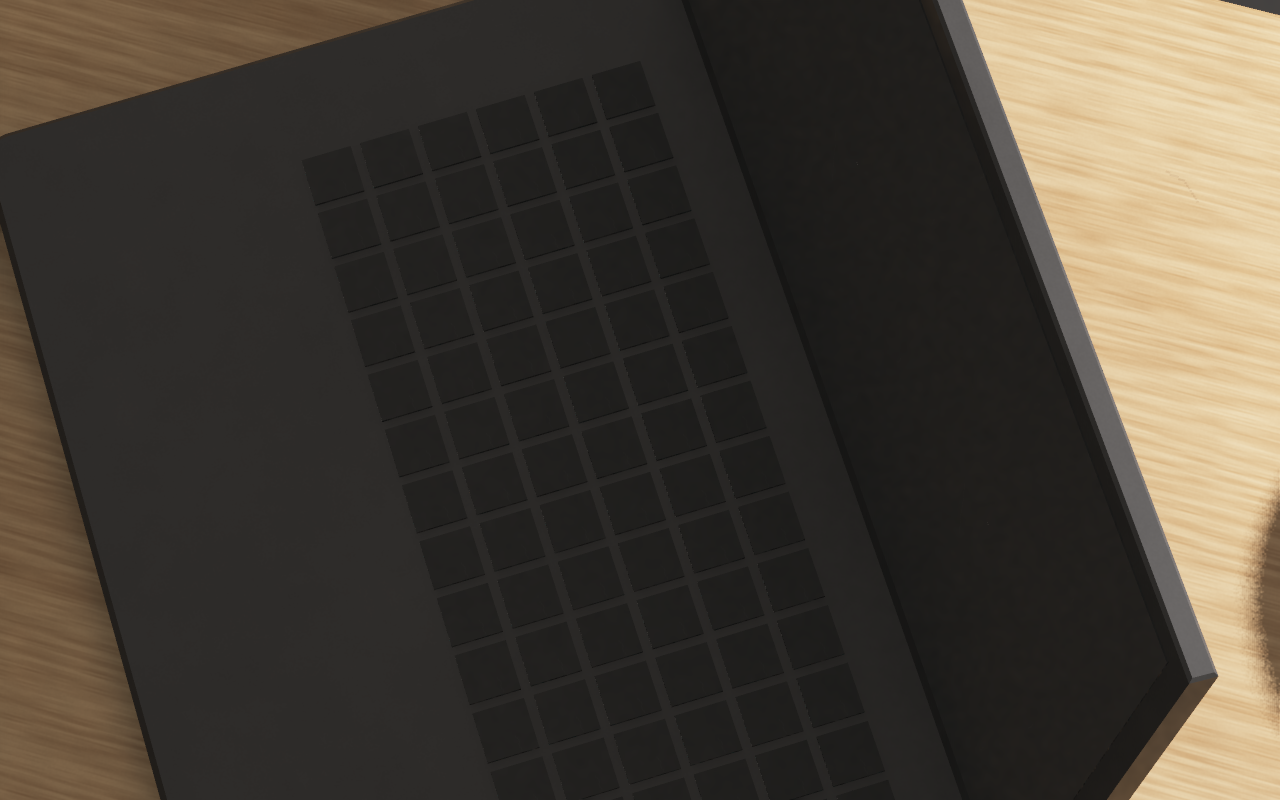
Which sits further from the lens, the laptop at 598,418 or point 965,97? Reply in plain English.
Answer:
The laptop at 598,418.
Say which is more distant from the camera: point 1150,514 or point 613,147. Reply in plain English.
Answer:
Looks like point 613,147.
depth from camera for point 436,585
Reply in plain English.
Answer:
I'd say 1.3 metres.
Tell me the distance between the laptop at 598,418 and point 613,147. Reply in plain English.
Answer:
It's about 0.1 metres.
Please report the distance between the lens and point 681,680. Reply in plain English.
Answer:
Its depth is about 1.3 metres.
